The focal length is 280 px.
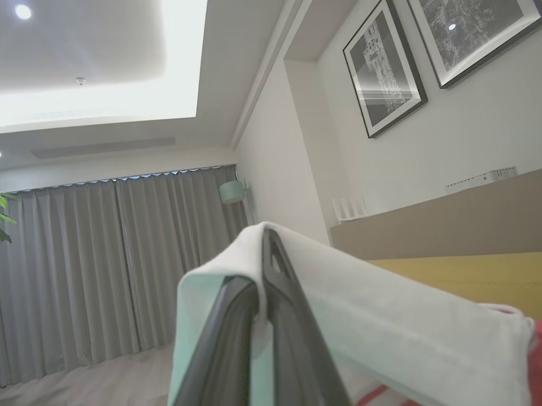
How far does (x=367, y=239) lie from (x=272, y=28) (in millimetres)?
1680

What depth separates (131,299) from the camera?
10.105 ft

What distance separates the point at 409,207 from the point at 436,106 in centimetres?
51.2

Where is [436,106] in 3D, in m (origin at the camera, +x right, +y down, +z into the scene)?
(0.768, -0.449, 1.316)

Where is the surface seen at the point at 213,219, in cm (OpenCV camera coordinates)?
(-76.3, 22.2, 360.8)

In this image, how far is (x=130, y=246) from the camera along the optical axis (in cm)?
321.1

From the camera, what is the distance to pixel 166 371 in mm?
2212

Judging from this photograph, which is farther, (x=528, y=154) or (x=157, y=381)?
(x=157, y=381)

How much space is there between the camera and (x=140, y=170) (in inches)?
135.66

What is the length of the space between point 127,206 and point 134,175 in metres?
0.404

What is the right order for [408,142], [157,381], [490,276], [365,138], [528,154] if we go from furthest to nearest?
[157,381] → [365,138] → [408,142] → [528,154] → [490,276]

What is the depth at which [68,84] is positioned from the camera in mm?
2233

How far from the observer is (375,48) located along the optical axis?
1562mm

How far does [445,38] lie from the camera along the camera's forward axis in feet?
3.902

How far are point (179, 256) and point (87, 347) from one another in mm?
1385

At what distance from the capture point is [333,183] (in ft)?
6.406

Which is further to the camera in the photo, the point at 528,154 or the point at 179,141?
the point at 179,141
